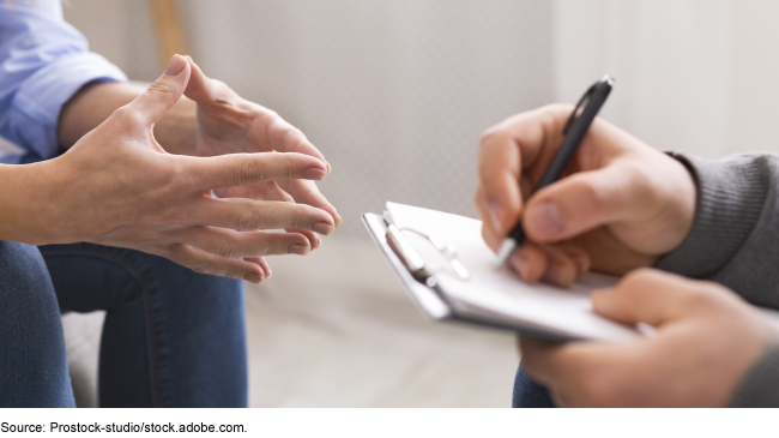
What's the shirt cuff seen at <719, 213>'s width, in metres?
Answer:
0.090 metres
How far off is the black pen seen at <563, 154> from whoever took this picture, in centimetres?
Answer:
55.2 centimetres
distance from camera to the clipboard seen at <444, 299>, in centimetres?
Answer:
47.8 centimetres
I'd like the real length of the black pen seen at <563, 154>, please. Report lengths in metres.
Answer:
0.148 metres
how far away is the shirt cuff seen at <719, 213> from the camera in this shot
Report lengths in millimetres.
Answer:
554 millimetres
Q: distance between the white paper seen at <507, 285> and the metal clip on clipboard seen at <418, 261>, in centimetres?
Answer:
5.7 centimetres
